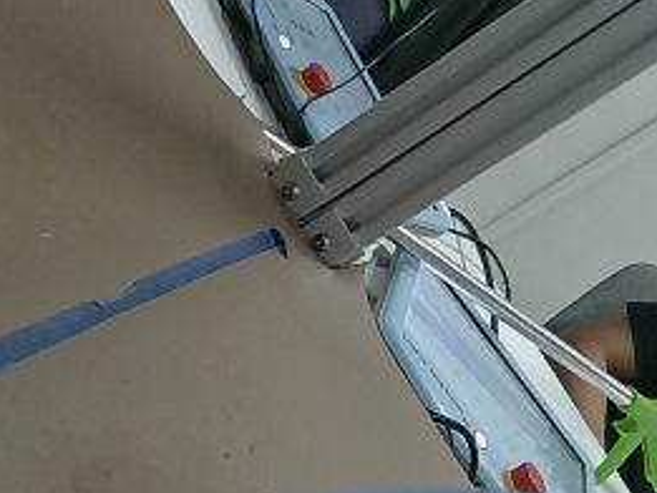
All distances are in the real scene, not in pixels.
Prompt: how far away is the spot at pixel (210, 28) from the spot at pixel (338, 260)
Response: 17.4in

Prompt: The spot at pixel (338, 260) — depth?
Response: 24.9in

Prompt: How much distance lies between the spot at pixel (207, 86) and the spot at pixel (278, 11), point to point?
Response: 18.8in

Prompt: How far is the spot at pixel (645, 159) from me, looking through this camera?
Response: 97.8in

